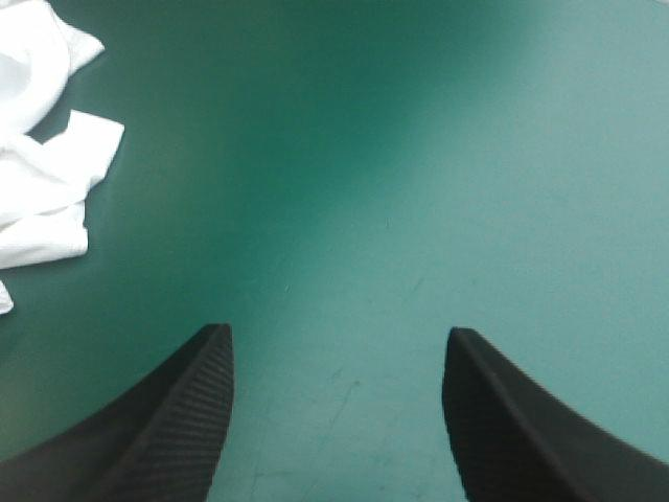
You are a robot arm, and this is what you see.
> I'm aiming for the T-shirt at <47, 178>: left or right from here?
Left
> How much more must the gripper move forward for its fingers to be level with the T-shirt at <47, 178>? Roughly is fine. Say it as you would aloud.
Twenty-five centimetres
